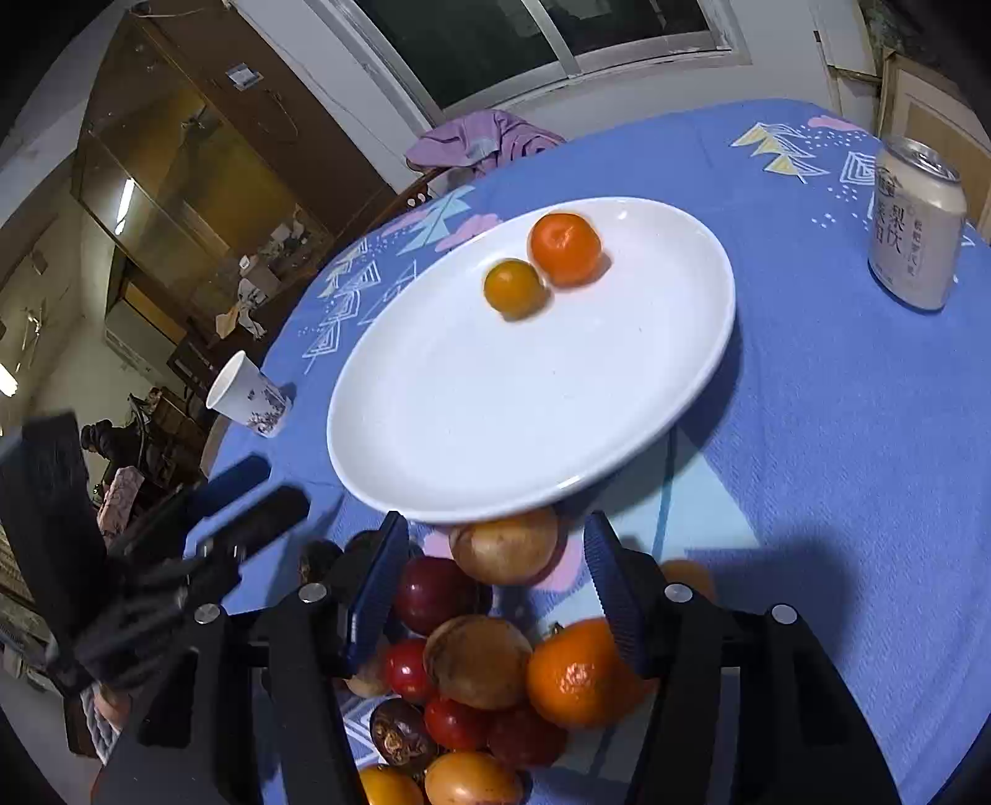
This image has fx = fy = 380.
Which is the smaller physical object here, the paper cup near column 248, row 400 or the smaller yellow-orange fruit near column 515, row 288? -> The smaller yellow-orange fruit
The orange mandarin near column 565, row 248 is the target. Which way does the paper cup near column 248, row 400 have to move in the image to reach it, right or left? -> Right
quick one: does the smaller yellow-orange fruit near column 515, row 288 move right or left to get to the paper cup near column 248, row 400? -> Left
